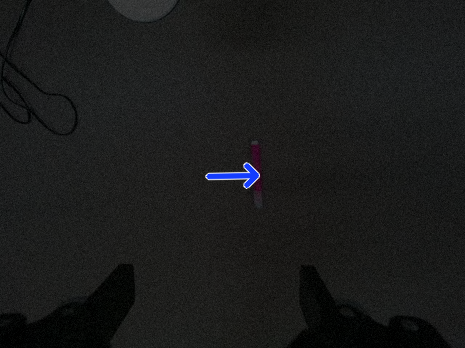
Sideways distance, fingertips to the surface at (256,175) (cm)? Maybe 4.5 cm to the right.
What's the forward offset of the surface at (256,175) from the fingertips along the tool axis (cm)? 39.5 cm or so.
